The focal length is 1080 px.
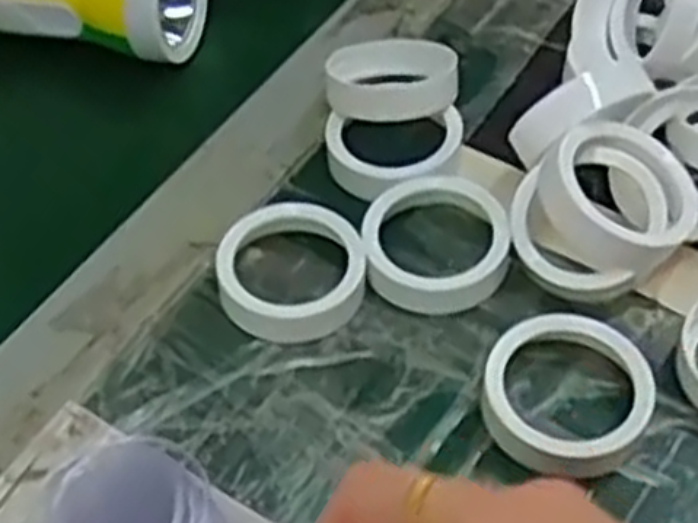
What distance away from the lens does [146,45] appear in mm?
456

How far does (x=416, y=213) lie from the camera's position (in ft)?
1.37

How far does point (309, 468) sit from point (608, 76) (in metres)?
0.20

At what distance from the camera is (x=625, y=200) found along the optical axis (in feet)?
1.30

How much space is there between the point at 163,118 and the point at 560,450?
0.870 feet

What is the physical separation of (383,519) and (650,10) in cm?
27.4

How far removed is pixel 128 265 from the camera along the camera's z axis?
404mm

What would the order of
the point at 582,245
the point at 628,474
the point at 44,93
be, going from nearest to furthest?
1. the point at 628,474
2. the point at 582,245
3. the point at 44,93

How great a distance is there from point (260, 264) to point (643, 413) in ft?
0.48

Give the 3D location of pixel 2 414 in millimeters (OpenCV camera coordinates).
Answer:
(-119, 53, 365)

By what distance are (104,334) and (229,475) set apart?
0.242 feet

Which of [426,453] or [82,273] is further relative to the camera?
[82,273]

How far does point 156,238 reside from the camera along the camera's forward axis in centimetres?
41.2

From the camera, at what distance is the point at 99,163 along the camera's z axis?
508mm

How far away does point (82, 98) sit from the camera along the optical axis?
0.50m

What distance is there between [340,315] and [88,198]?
0.573 ft

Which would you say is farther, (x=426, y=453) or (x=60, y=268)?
(x=60, y=268)

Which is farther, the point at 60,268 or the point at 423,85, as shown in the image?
the point at 60,268

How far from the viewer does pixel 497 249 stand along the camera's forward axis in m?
0.39

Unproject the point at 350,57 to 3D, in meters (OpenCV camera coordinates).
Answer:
(0.001, -0.082, 0.438)

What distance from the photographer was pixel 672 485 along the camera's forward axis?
13.71 inches

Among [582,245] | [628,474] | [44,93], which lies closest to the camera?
[628,474]

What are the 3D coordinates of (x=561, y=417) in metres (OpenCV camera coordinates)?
(0.071, 0.052, 0.365)
